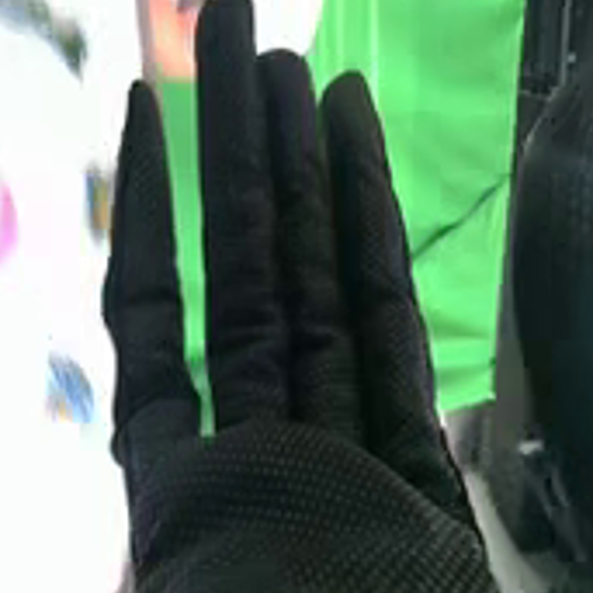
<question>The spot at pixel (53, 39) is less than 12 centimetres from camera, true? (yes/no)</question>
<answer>No</answer>
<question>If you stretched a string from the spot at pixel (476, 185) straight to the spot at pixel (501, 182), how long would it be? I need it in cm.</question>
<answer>About 9.4 centimetres apart.</answer>
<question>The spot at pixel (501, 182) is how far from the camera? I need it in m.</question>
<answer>It's roughly 1.544 metres from the lens.</answer>
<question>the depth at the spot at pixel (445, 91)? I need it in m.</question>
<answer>Maybe 1.498 metres.</answer>
